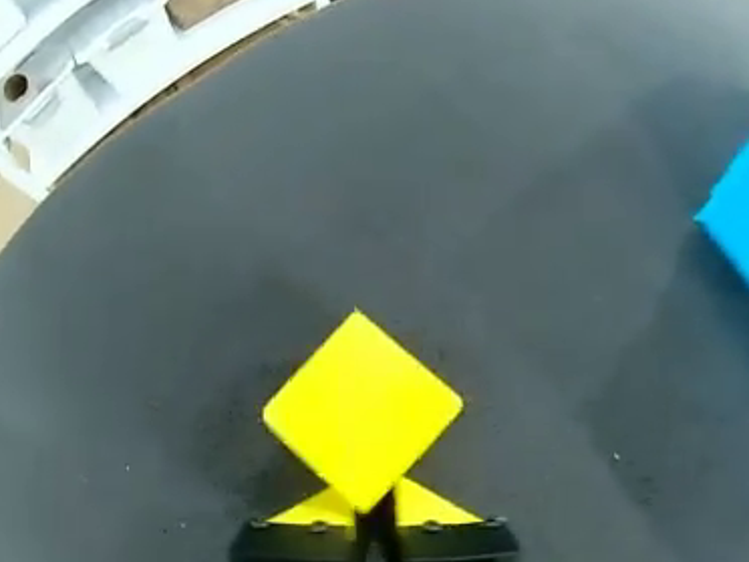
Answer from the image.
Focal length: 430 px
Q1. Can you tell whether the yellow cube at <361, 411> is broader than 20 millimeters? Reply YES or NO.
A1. YES

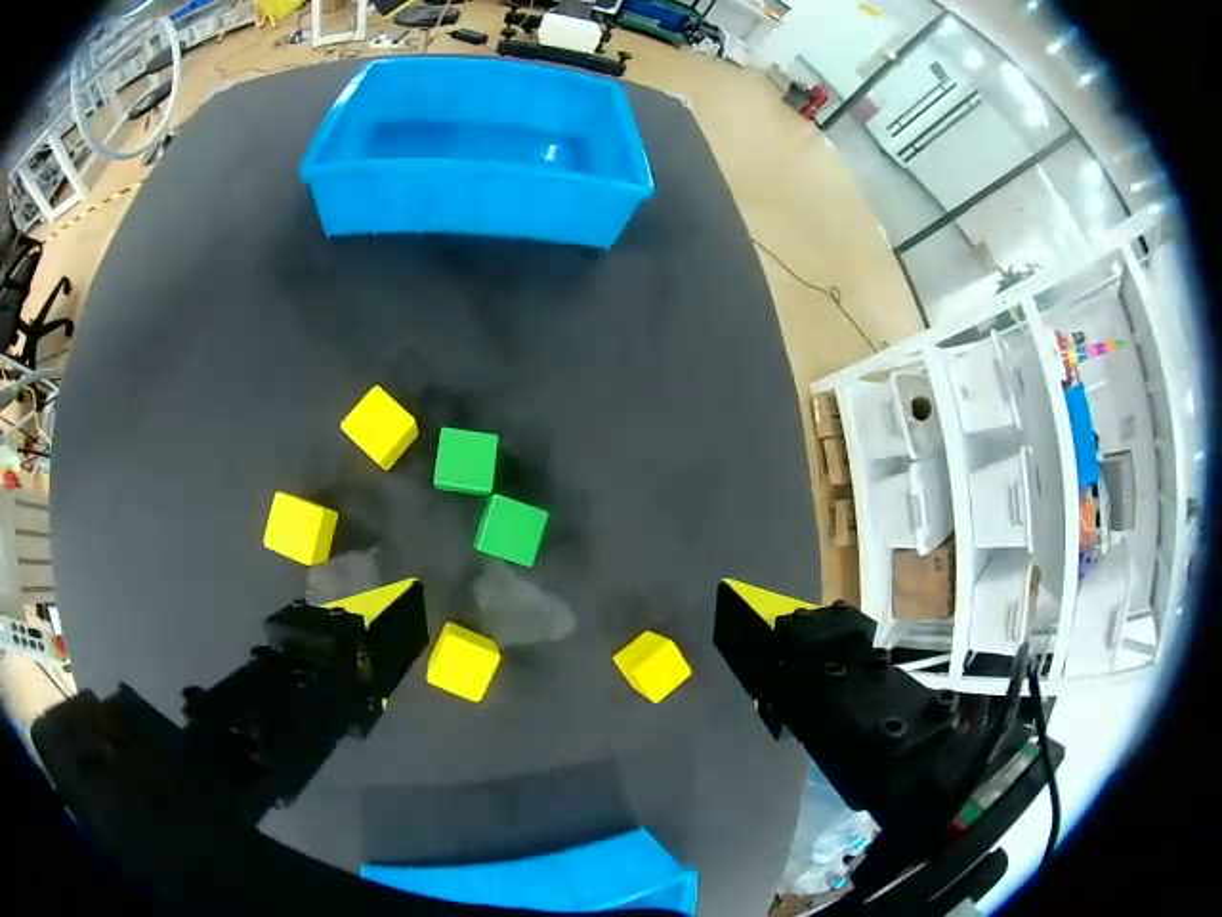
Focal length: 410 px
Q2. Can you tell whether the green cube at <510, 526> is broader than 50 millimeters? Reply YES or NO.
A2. NO

